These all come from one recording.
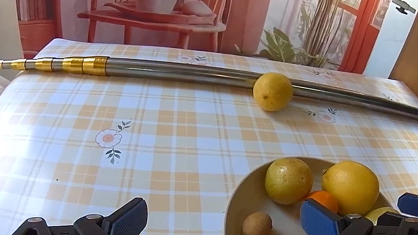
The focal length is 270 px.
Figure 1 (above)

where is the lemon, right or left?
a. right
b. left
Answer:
a
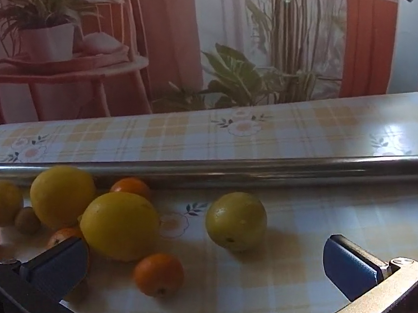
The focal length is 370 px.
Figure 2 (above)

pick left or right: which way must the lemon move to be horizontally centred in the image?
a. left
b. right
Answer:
b
